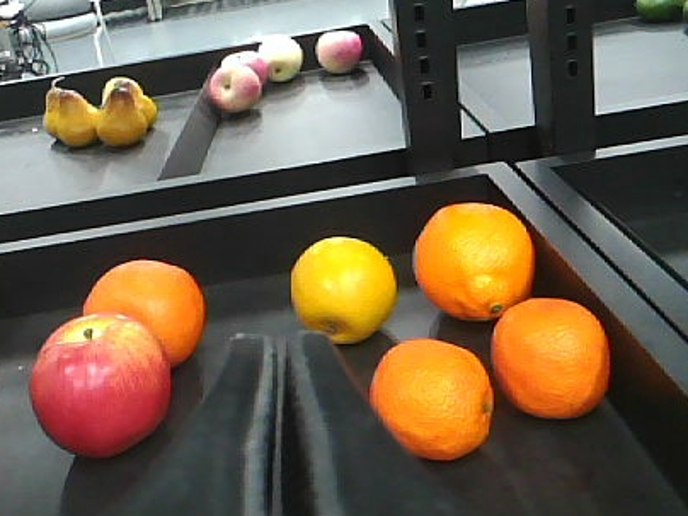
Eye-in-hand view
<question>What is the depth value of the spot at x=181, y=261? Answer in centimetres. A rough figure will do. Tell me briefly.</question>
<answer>79 centimetres or so.</answer>
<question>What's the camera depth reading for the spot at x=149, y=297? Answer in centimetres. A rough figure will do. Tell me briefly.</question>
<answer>Its depth is about 66 centimetres.</answer>
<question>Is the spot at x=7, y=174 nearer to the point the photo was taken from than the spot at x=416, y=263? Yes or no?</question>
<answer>no</answer>
